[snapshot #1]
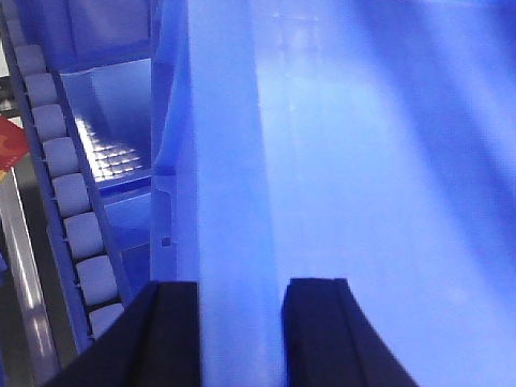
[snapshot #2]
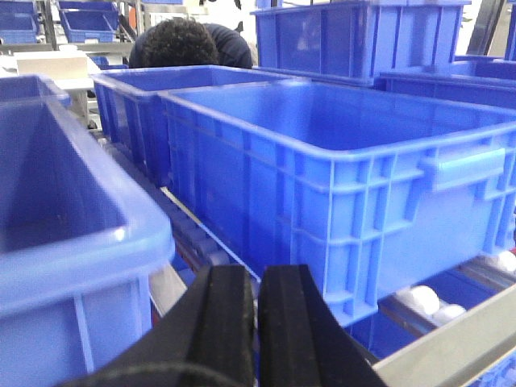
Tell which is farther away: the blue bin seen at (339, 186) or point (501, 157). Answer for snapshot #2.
Point (501, 157).
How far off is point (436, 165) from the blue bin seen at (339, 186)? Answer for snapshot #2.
Approx. 3.7 in.
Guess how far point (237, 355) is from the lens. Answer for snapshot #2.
Approx. 3.0 in.
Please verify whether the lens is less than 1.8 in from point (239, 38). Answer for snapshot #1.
No.
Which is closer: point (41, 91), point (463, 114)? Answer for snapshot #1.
Point (463, 114).
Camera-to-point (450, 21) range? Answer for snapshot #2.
Approx. 34.0 in.
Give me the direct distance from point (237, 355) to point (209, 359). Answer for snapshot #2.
Approx. 0.2 in.
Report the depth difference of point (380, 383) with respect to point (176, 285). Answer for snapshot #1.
Approx. -1.0 in.
